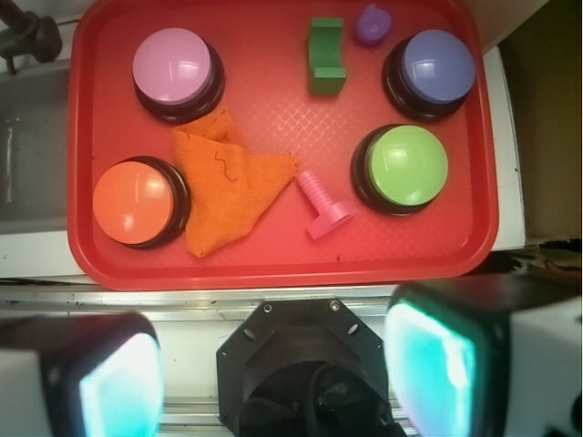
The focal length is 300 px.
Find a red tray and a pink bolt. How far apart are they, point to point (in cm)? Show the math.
Red tray: pixel (273, 264), depth ≈ 28.5 cm
Pink bolt: pixel (323, 203), depth ≈ 26.4 cm
Gap in the image plane ≈ 7.2 cm
Depth gap = 28.5 - 26.4 = 2.1 cm
Total distance = √(gap in the image plane² + depth gap²) = √(7.2² + 2.1²) = 7.5 cm
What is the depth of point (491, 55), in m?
0.293
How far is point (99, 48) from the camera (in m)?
0.288
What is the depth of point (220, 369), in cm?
27.0
